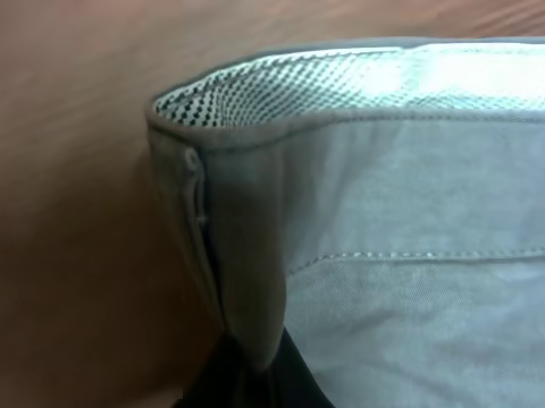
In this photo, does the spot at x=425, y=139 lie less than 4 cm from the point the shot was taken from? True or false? false
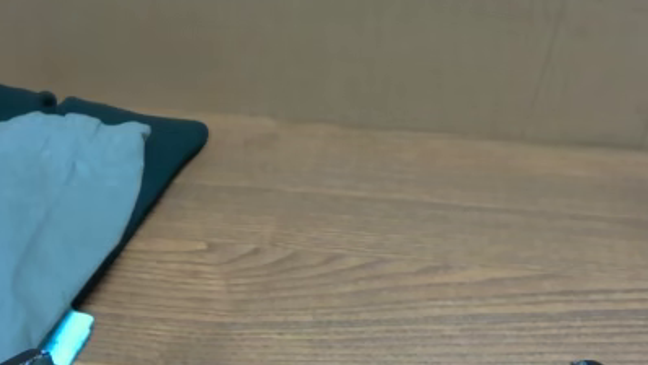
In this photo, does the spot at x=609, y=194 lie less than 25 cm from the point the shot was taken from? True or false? false
